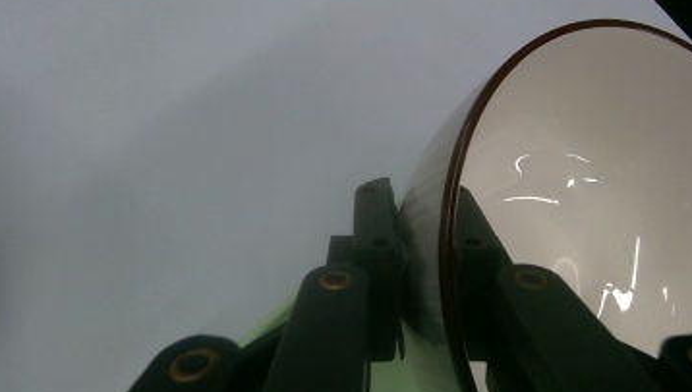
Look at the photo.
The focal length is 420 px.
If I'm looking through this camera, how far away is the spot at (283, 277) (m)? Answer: It's roughly 0.159 m from the lens.
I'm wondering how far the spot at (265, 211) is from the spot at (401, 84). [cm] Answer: 8.9 cm or so.
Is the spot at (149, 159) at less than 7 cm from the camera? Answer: no
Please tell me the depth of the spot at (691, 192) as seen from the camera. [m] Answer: About 0.105 m.
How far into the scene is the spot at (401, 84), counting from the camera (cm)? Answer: Close to 19.7 cm.
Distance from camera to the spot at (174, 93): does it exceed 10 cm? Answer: yes
